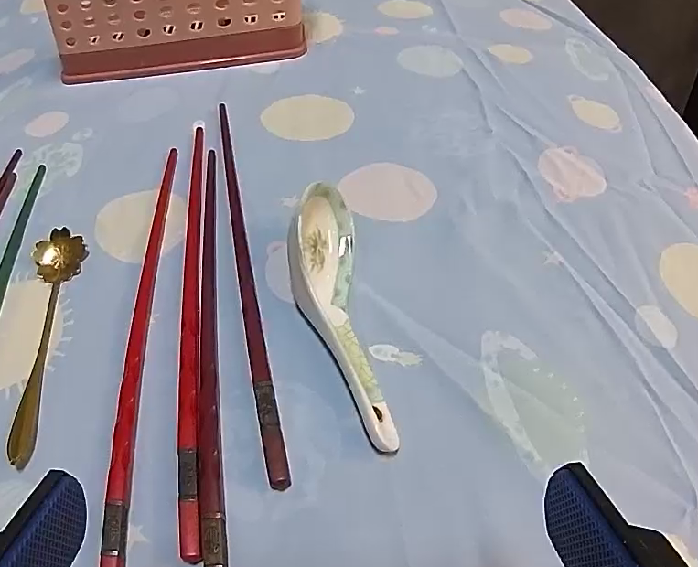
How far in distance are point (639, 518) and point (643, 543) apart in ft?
0.378

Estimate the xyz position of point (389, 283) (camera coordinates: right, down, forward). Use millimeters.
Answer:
(17, 0, 241)

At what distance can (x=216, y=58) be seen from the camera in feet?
1.214

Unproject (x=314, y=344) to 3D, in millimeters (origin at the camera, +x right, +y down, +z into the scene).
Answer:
(-14, 24, 221)

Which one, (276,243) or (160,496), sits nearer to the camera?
(160,496)

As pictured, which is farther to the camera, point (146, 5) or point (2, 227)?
point (146, 5)

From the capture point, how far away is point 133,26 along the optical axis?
342 millimetres

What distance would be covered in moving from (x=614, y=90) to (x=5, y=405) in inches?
16.78

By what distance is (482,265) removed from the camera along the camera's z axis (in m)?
0.250

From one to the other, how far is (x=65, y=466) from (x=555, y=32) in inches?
18.68

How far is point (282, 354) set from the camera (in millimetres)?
218

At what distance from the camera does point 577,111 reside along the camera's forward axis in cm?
34.6

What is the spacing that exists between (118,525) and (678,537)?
19.9 centimetres

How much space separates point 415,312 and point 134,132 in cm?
20.6

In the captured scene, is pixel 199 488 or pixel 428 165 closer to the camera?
pixel 199 488

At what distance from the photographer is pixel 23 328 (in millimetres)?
222

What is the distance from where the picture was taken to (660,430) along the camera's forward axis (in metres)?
0.197

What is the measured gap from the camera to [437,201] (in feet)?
0.909

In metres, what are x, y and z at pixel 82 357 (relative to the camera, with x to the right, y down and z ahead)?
(-0.109, 0.029, 0.214)

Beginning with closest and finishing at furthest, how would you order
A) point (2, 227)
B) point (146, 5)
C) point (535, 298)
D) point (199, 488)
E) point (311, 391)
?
point (199, 488) → point (311, 391) → point (535, 298) → point (2, 227) → point (146, 5)

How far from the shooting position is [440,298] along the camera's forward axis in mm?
237

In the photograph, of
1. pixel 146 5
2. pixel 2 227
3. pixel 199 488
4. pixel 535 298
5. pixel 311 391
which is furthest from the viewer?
pixel 146 5

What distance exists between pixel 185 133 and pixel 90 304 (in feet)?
0.424
